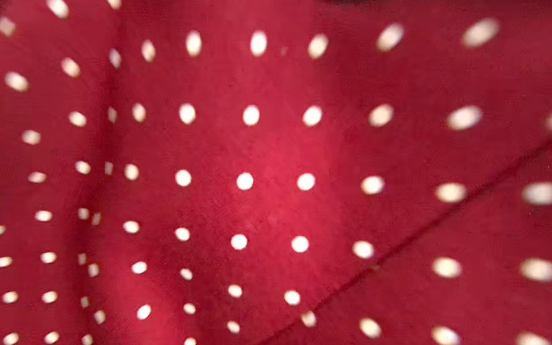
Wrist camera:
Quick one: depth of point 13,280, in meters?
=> ~0.102m
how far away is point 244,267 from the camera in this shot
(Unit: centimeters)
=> ~9.9cm
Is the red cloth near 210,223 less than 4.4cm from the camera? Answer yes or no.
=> no
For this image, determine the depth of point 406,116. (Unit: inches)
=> ~3.2in
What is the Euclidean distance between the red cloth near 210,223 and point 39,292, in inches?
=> ~2.4in
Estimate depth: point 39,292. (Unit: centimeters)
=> ~10.4cm
